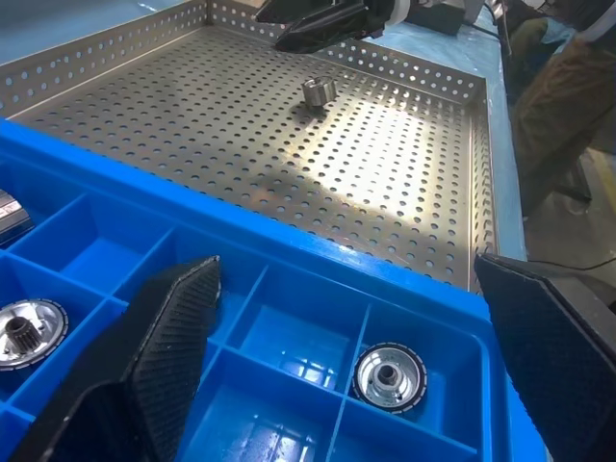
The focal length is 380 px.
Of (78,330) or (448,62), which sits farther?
(448,62)

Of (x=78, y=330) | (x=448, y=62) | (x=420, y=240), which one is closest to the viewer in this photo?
(x=78, y=330)

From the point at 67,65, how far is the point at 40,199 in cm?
19.8

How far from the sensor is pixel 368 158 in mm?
369

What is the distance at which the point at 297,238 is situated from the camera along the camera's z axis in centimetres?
19.3

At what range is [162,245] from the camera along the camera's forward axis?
0.655ft

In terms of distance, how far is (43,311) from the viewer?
6.82 inches

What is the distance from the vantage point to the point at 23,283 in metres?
0.186

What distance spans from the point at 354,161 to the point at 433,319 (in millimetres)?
208

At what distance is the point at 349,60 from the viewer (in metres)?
0.514

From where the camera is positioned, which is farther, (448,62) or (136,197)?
(448,62)

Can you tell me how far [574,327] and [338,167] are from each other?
29.5 cm

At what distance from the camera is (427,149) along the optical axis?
15.80 inches

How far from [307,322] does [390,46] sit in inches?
18.98

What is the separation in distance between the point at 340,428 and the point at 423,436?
39 mm

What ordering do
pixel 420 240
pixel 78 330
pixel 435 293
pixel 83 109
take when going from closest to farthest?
1. pixel 78 330
2. pixel 435 293
3. pixel 420 240
4. pixel 83 109

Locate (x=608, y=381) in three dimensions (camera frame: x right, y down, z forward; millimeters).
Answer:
(48, 23, 58)

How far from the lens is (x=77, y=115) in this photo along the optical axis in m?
0.337

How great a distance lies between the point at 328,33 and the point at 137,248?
0.670 feet

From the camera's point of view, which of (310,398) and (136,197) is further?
(136,197)

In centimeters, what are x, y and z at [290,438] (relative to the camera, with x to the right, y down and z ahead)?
(-0.7, 9.4, 17.5)

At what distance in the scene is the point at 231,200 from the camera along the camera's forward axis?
29.1 centimetres

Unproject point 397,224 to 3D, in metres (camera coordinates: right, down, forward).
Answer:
(0.076, -0.009, 0.310)
